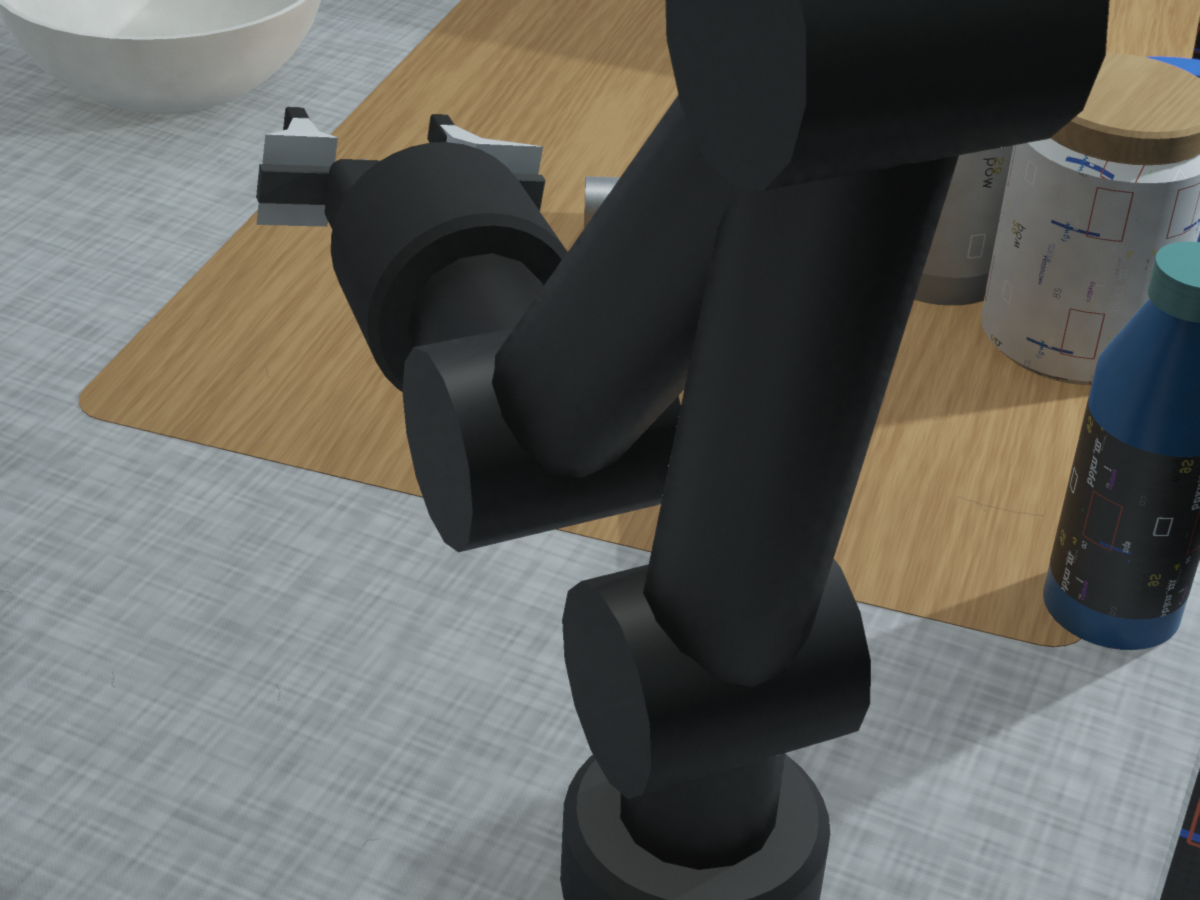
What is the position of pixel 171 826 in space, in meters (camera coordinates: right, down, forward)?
(-0.137, 0.120, 0.611)

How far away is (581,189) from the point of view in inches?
37.53

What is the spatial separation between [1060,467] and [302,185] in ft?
1.069

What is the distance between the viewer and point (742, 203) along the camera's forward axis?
0.410m

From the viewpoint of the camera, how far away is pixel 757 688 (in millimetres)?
514

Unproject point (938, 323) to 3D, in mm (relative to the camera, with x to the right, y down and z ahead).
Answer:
(153, -57, 868)

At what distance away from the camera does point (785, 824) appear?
57.6 cm

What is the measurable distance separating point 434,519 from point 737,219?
0.663ft

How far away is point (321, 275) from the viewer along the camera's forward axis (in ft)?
2.882

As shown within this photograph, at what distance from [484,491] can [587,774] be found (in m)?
0.103

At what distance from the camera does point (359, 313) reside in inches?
25.00

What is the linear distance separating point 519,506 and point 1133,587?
0.249 m

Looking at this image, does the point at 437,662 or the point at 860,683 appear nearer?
the point at 860,683

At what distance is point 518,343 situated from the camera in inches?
20.67

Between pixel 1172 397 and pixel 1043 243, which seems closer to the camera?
pixel 1172 397

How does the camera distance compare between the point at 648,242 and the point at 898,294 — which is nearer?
the point at 898,294

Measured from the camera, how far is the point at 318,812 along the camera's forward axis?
618 millimetres
